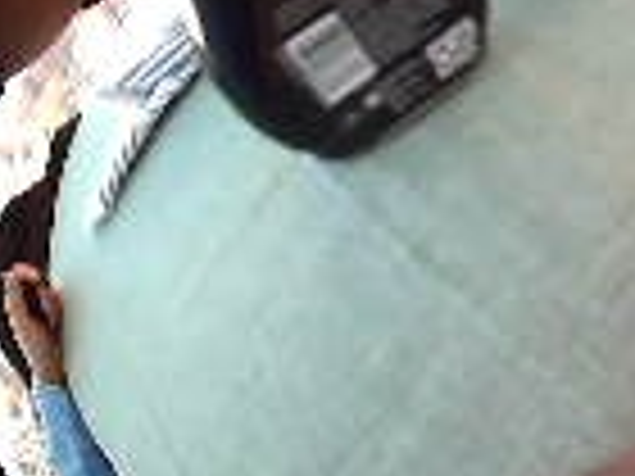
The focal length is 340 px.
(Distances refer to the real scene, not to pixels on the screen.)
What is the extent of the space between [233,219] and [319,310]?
0.262 ft

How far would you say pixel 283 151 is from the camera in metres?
0.19

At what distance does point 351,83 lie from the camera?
130 millimetres

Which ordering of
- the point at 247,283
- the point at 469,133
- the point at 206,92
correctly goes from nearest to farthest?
the point at 469,133, the point at 247,283, the point at 206,92

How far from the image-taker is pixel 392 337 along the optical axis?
0.12 m

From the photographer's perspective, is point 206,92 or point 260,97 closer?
point 260,97

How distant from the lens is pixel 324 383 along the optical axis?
13.6 centimetres

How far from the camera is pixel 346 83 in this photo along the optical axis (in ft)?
0.43

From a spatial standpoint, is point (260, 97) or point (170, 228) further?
point (170, 228)

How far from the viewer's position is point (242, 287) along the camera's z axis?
180 mm

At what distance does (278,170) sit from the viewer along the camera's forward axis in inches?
7.46

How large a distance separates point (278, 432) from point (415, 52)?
169 mm

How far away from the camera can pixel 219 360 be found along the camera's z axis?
0.574 feet

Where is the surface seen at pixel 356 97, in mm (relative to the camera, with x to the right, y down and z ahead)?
(14, -57, 135)

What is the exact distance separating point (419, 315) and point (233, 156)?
0.496 ft

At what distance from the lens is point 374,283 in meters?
0.14

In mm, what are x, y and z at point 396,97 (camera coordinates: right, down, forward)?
(32, -60, 137)

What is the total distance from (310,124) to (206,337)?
4.83 inches

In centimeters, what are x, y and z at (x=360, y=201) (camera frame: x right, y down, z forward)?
(1.9, -1.6, 15.4)

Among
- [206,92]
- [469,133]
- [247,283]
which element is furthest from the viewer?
[206,92]

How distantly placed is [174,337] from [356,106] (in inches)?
6.50

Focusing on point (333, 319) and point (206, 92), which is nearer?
point (333, 319)

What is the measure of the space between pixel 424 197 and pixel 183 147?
19.6 cm
